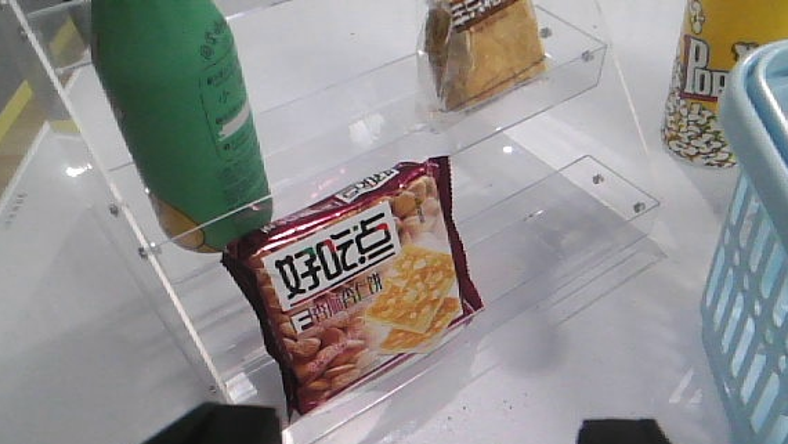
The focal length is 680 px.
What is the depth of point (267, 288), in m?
0.365
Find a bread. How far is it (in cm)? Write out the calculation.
Position in the image: (480, 49)
Edge pixels: (429, 58), (539, 33)
Span in the image = sqrt((539 - 429)**2 + (58 - 33)**2) = 113 px
Physical span ~ 7.7 cm
Depth = focal length * physical span / span in the image = 680 * 7.7 / 113 = 46.3 cm
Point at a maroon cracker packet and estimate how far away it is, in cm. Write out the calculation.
Position in the image: (361, 285)
Edge pixels: (262, 331), (457, 237)
Span in the image = sqrt((457 - 262)**2 + (331 - 237)**2) = 216 px
Physical span ~ 13.5 cm
Depth = focal length * physical span / span in the image = 680 * 13.5 / 216 = 42.5 cm
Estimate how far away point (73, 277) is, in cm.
51.9
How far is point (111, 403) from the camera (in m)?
0.445
